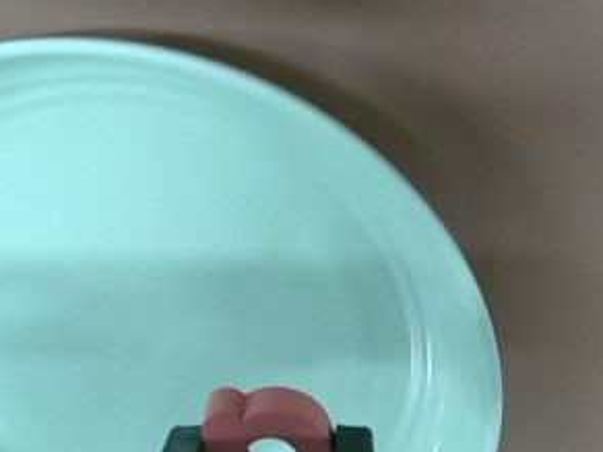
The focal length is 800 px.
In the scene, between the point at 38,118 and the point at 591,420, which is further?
the point at 591,420

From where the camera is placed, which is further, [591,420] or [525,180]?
[591,420]

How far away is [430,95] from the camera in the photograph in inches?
7.65

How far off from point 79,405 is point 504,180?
140mm

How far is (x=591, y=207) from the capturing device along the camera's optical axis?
8.05 inches

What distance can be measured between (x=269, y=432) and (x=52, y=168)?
0.316 feet

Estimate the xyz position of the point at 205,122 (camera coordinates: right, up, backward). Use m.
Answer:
(-0.023, 0.025, -0.196)

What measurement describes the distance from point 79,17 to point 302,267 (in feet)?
0.28

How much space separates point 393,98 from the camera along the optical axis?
0.20 metres

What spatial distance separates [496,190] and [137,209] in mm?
93

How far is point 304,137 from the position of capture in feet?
0.61

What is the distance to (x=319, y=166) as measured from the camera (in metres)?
0.20

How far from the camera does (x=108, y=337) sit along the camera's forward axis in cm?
23.0

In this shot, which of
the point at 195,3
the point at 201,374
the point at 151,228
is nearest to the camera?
the point at 195,3

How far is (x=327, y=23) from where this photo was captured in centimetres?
18.8

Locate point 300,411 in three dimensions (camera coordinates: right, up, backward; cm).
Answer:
(0.0, -3.4, -15.1)

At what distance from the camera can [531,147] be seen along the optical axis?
19.8 cm

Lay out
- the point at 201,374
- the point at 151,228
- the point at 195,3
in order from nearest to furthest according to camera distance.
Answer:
the point at 195,3 → the point at 151,228 → the point at 201,374

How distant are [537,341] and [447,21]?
9.5 centimetres

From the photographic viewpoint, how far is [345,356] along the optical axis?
8.83 inches

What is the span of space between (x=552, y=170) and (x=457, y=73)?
0.04 meters

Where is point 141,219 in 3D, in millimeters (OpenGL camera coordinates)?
(-42, 2, -211)

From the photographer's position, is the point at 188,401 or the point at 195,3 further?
the point at 188,401
